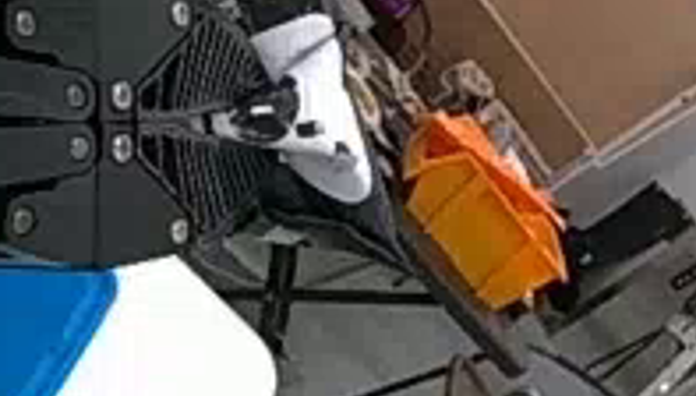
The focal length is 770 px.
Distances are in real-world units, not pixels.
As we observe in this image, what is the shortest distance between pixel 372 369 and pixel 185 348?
209.8 centimetres

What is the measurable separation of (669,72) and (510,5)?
0.849 meters

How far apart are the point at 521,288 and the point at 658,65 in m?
2.445

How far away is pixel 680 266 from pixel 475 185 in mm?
4140

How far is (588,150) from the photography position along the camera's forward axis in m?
3.637

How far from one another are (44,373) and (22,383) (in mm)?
10

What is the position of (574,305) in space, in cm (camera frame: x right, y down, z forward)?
(151.0, 73.0, 504.5)

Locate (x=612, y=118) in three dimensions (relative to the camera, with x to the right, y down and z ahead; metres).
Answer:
(1.282, -0.379, 3.561)

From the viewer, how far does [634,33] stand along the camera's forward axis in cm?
336.9

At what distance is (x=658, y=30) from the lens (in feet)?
10.994

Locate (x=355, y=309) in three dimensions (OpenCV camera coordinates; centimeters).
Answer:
(4.0, 39.7, 287.5)

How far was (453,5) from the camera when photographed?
3.399 meters

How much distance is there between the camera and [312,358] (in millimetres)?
2462

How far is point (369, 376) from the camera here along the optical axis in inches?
104.83

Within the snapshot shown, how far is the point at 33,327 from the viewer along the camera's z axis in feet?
1.619

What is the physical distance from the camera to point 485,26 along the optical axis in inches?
134.87

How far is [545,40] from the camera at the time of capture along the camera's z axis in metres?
3.422
